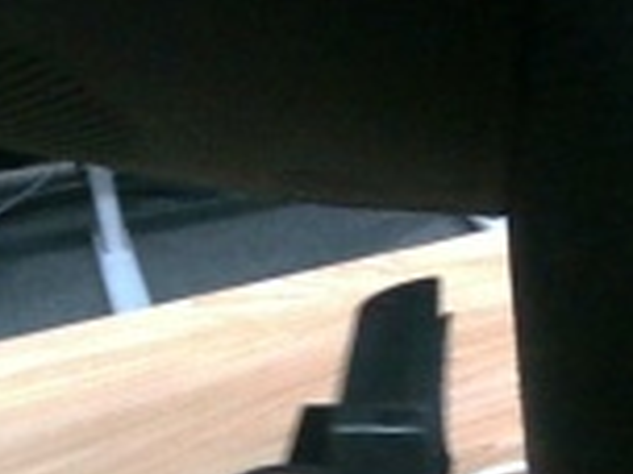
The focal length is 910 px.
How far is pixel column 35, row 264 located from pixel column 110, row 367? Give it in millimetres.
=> 1380 millimetres
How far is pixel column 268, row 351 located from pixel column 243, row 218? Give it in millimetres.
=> 1462 millimetres
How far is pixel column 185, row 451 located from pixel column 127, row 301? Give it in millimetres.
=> 1222 millimetres
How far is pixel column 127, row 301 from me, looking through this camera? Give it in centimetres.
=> 161.1 centimetres
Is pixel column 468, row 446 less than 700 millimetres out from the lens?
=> yes
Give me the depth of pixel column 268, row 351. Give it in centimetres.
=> 48.6 centimetres
